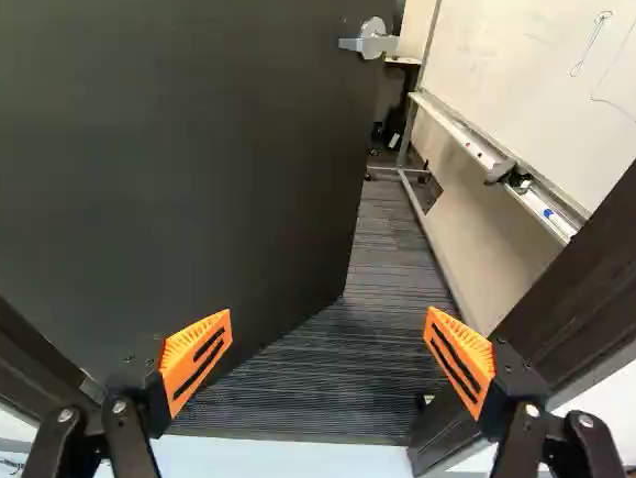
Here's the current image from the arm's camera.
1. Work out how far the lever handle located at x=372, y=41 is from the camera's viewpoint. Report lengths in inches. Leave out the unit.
24.3
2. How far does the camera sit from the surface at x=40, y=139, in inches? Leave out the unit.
14.3
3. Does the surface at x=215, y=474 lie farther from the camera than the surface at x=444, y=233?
nope
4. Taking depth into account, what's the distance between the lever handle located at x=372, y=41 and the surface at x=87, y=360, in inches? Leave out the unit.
37.9
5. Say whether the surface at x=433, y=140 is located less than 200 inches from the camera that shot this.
yep
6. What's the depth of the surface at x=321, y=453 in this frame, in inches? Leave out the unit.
29.9
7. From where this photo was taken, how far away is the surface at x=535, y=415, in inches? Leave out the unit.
3.8
